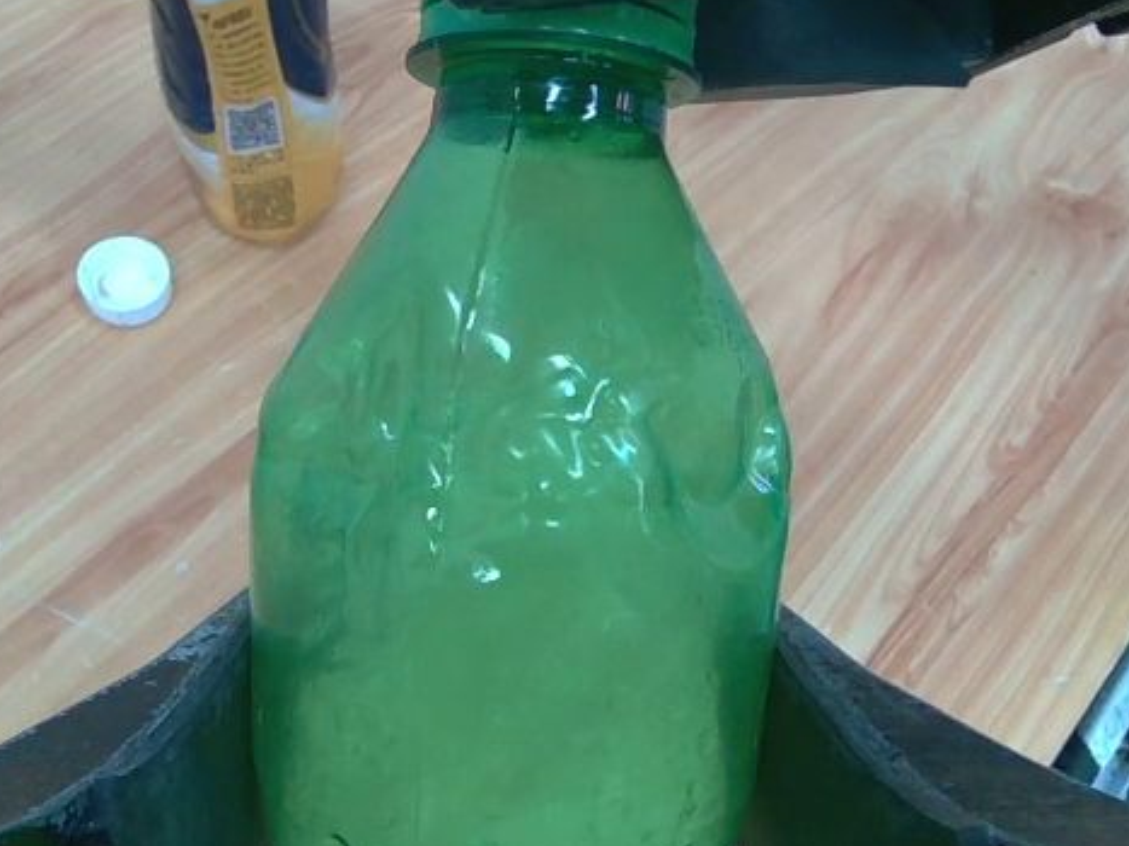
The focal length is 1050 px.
Operator: How much jaw opening does the white cap at pixel (124, 267) require?
Robot: 3.1 cm
Operator: How far from the camera would you say the green cap at pixel (644, 32) is?
Robot: 10.5 cm
